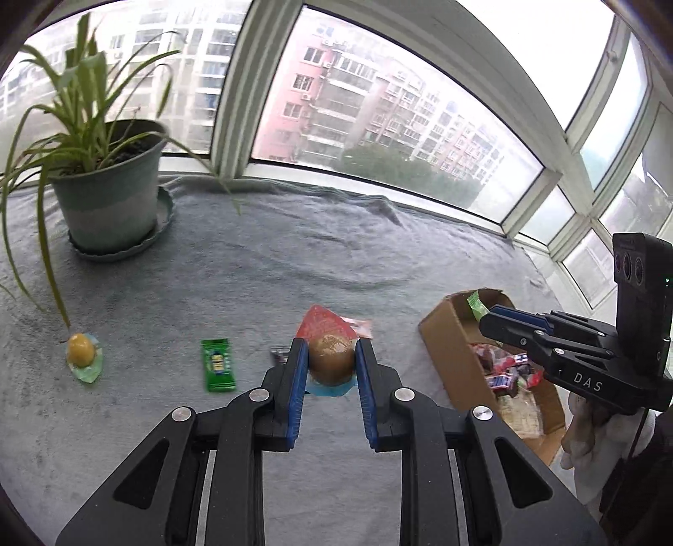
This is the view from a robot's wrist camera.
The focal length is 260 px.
How far does the point at (150, 385) lie from the point of view of this shot? Roughly is fine. Reply in plain English.
=> It's roughly 162 mm from the lens.
How far does the point at (365, 137) lie from the point of view of this shot? Roughly is fine. Reply in plain English.
=> It's roughly 433 mm from the lens.
How far does the point at (168, 272) lie from the point of view of this shot? Roughly is fine. Reply in plain English.
=> It's roughly 236 mm from the lens.
How far does the point at (222, 321) lie from the point of view of this shot? Roughly is fine. Reply in plain English.
=> It's roughly 230 mm from the lens.
How far does the point at (528, 227) lie from the point of view of this shot? Roughly is fine. Reply in plain English.
=> It's roughly 863 mm from the lens.
